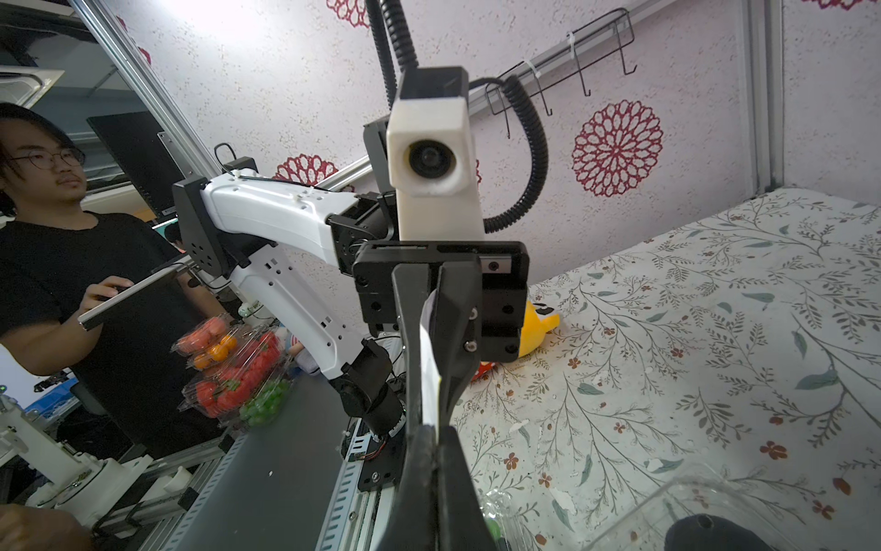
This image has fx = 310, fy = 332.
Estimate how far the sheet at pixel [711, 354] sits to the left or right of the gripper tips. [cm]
right 34 cm

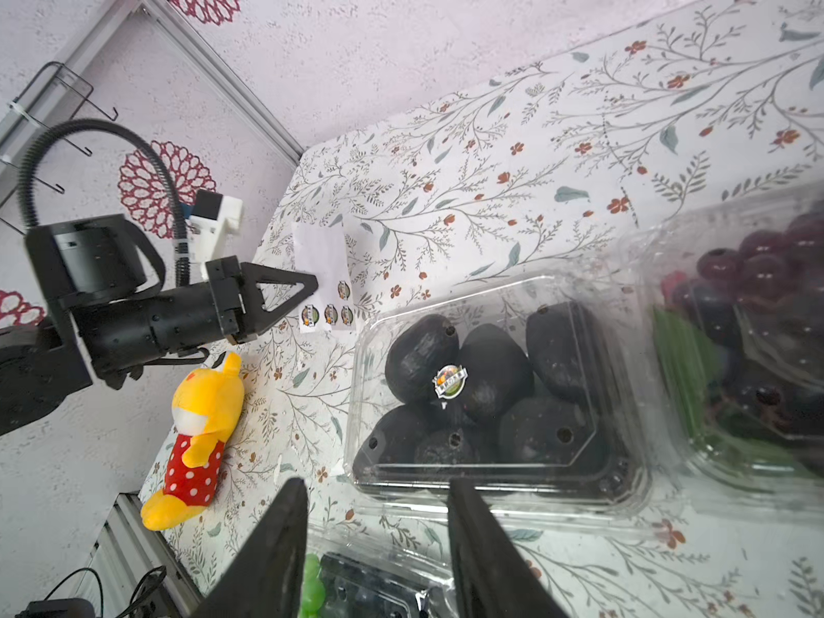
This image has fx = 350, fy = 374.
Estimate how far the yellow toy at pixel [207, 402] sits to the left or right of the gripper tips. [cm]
left 22 cm

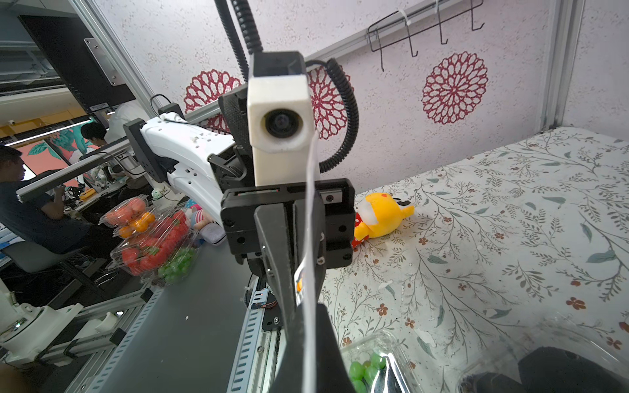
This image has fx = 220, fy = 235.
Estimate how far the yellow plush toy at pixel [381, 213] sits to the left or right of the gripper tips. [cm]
right 14 cm

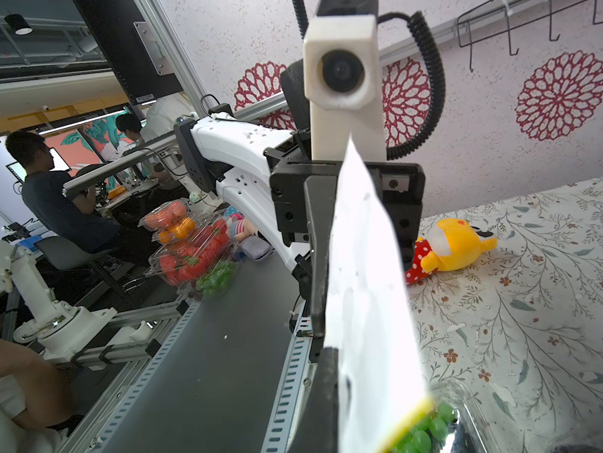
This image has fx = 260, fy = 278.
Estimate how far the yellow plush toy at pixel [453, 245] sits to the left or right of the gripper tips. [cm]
right 20 cm

